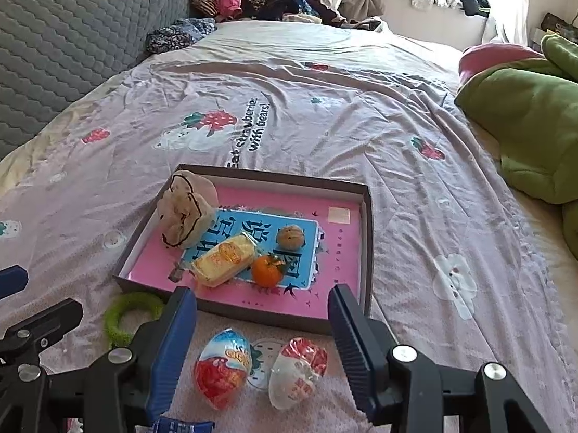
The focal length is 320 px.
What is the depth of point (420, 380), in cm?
6.6
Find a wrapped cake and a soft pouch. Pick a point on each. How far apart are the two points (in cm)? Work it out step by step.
Wrapped cake: pixel (223, 261), depth ≈ 36.6 cm
Soft pouch: pixel (184, 211), depth ≈ 41.1 cm
Offset across the image ≈ 8.1 cm
Depth offset = 41.1 - 36.6 = 4.5 cm
Total distance = sqrt(offset across the image^2 + depth offset^2) = sqrt(8.1^2 + 4.5^2) = 9.3 cm
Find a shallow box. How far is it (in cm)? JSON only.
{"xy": [364, 243], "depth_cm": 40.5}
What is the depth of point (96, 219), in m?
0.447
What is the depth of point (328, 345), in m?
0.311
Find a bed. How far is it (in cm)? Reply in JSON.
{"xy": [320, 118], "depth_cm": 64.1}
